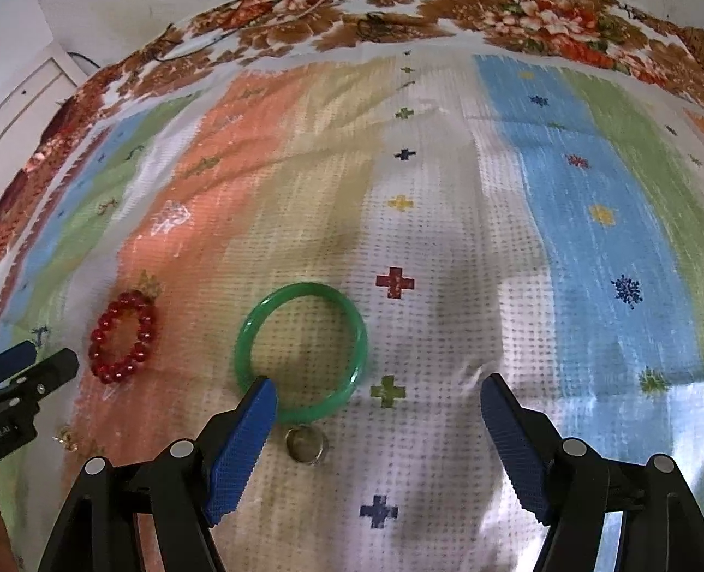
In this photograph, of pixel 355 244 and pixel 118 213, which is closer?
pixel 355 244

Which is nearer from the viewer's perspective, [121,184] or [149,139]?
[121,184]

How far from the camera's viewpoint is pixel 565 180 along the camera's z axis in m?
0.199

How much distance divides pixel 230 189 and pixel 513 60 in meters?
0.370

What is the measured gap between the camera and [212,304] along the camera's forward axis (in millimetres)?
200

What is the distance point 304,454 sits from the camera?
143 mm

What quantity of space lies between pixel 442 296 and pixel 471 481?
0.093 metres

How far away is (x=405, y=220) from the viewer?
201 millimetres

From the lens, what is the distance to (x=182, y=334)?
194 mm

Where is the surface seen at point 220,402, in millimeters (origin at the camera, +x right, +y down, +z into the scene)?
(-73, 62, 165)

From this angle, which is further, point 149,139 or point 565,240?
point 149,139

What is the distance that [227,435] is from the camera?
8.1 centimetres

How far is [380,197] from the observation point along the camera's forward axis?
217 millimetres

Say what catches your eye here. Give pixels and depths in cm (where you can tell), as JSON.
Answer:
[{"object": "red bead bracelet", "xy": [123, 336]}, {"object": "green bangle", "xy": [300, 351]}, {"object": "small metal ring", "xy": [306, 444]}, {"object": "striped cloth", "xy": [576, 268], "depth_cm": 16.2}]

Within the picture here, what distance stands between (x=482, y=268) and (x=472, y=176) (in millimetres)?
77

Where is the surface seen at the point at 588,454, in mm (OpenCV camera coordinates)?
(58, 42, 61)

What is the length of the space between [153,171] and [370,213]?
26.8cm

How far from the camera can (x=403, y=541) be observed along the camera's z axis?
0.115 m
